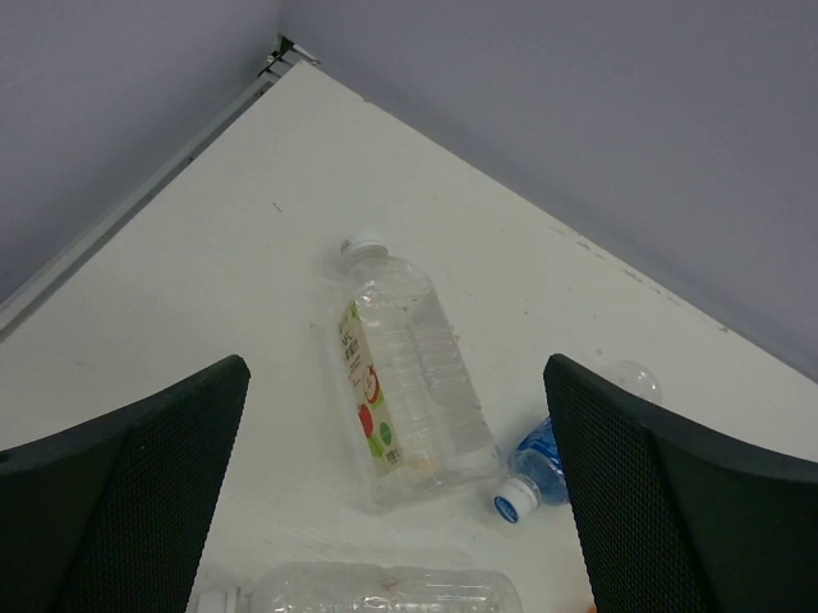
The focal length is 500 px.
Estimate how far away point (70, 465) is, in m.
0.07
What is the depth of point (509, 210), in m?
0.61
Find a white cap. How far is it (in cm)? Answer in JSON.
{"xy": [515, 501], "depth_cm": 38.8}
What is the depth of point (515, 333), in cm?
52.6
